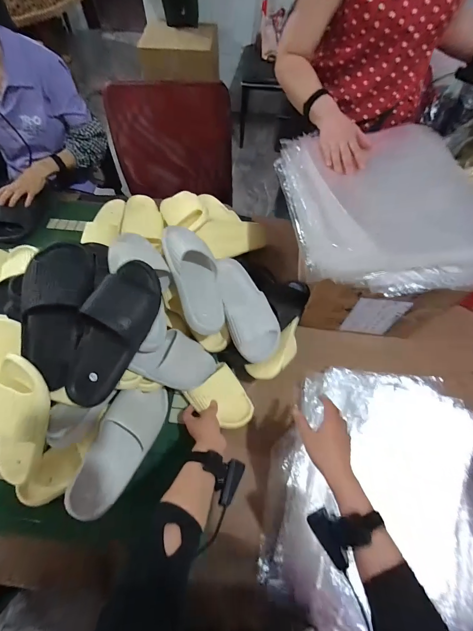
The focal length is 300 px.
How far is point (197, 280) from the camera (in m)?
0.623
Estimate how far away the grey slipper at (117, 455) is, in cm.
61.8
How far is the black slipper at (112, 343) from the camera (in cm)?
54.7
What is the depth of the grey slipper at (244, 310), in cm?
68.6
